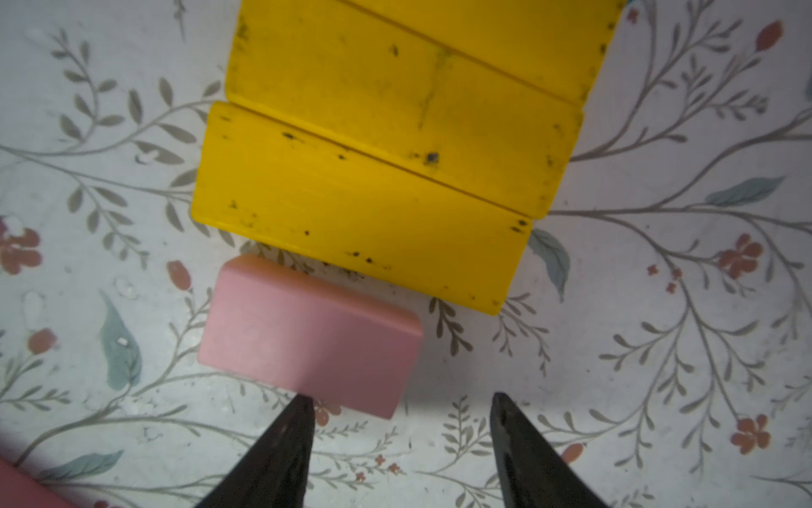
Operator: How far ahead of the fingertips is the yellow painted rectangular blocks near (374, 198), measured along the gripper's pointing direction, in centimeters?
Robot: 1.2 cm.
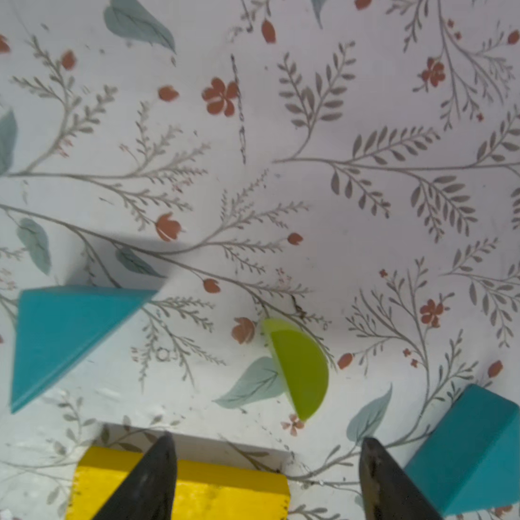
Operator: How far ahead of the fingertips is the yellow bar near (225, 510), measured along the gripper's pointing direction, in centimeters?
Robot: 1.6 cm.
